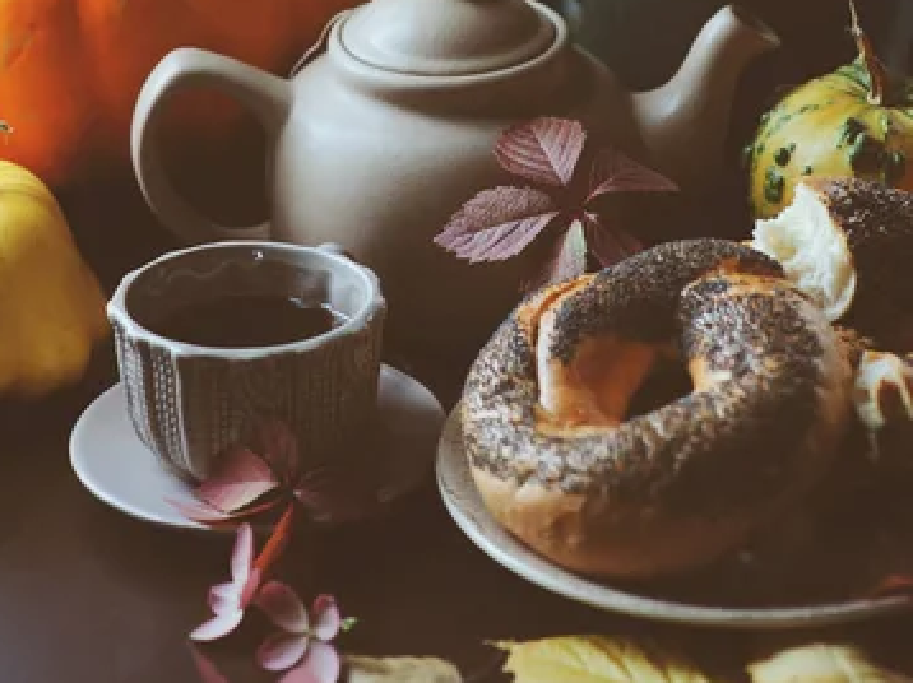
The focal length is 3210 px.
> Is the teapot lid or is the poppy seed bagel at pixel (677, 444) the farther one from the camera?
The teapot lid.
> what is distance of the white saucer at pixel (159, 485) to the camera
Looks like 104.4 centimetres.
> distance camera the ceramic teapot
Around 112.8 centimetres.
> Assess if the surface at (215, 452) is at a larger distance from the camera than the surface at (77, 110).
Nope.
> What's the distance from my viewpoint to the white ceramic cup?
It's 102.3 centimetres away.
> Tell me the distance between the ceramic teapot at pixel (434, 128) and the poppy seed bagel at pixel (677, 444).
I get 19.6 centimetres.
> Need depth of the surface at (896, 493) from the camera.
It's roughly 100.4 centimetres from the lens.
